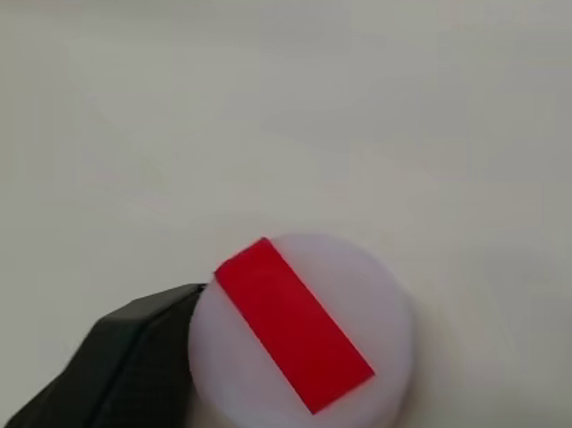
What's the distance from my viewpoint to the surface at (x=407, y=334)? Roughly is fine. Answer in a sentence. Answer: Measured from the camera, the surface at (x=407, y=334) is 8 cm away.
Camera distance of the surface at (x=324, y=266)? Roughly is fine. Answer in a sentence. Answer: The surface at (x=324, y=266) appears at a camera distance of 9 cm.
How far is the surface at (x=203, y=313) to the surface at (x=324, y=266)? Roughly is fine. Answer in a sentence. Answer: The distance of the surface at (x=203, y=313) from the surface at (x=324, y=266) is about 2 cm.
i need the depth for the surface at (x=160, y=323)
Roughly is fine. Answer in a sentence. Answer: Relative to the camera, the surface at (x=160, y=323) sits at a depth of 8 cm.
